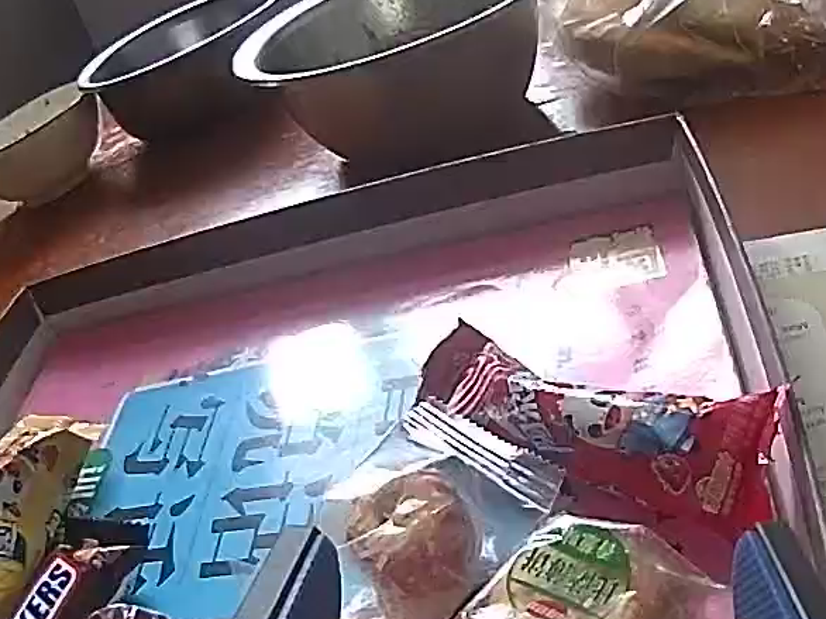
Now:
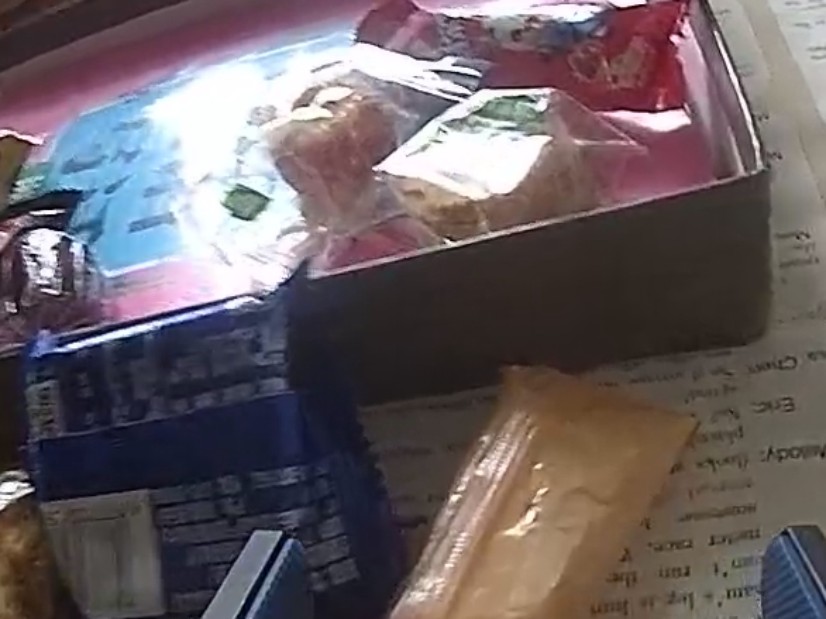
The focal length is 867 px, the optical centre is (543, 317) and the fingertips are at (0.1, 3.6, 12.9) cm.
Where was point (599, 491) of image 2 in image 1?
out of view
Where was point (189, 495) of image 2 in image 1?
out of view
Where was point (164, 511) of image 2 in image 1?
out of view
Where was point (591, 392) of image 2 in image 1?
out of view
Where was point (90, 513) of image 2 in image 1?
out of view
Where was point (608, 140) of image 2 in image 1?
[691, 577]
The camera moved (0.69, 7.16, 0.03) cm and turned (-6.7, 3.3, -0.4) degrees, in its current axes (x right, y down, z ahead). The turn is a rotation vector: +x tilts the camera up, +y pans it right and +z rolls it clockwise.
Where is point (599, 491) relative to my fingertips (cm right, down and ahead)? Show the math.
In image 1: out of view, so can't triangulate
Depth by eye ~ 13.4 cm
Right of the camera = (x - centre x) * depth / focal length = (599 - 543) * 13.4 / 867 = 0.9 cm
Down from the camera = (y - centre y) * depth / focal length = (491 - 317) * 13.4 / 867 = 2.7 cm
From the fingertips = (right, down, depth) - fingertips = (0.9, 2.7, 13.4) - (0.1, 3.6, 12.9) = (0.8, -0.9, 0.5) cm
Between the fingers? maybe
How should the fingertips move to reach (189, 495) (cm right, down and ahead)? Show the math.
In image 1: out of view, so can't triangulate
Depth by eye ~ 13.0 cm
Right of the camera ~ -5.7 cm
Down from the camera ~ 2.9 cm
From the fingertips = (right, down, depth) - fingertips = (-5.7, 2.9, 13.0) - (0.1, 3.6, 12.9) = (-5.8, -0.7, 0.1) cm
Between the fingers? no
